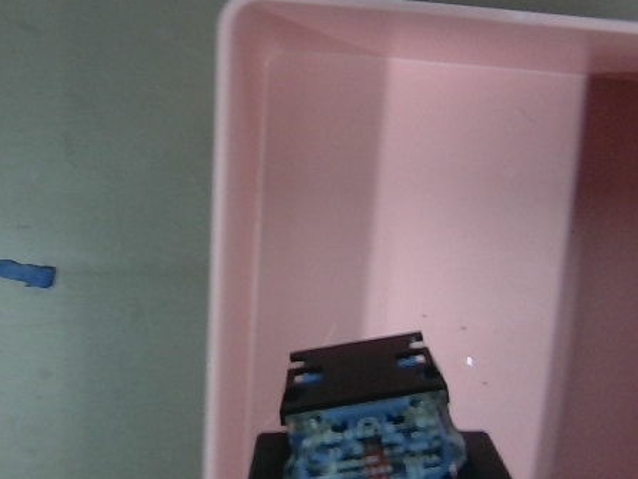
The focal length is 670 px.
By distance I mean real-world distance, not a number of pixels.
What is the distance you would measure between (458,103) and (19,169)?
215mm

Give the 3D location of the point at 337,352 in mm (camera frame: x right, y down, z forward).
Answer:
(5, 28, 164)

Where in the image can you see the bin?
[237,247]

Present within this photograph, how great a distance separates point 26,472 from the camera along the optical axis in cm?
35.4

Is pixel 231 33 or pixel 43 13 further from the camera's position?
pixel 43 13

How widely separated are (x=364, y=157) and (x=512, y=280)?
9.8 cm

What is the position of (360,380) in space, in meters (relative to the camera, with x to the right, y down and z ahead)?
(0.009, 0.031, 0.144)

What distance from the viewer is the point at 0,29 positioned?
0.311 metres

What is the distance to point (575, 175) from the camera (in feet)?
1.075

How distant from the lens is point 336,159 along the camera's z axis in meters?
0.321

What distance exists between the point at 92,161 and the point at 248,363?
12.6cm

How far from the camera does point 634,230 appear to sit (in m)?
0.334

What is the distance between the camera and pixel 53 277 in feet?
1.097

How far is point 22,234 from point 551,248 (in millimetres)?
264

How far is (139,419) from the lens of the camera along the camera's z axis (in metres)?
0.350

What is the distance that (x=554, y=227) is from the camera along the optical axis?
332 millimetres

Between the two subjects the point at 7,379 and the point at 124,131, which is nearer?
the point at 124,131
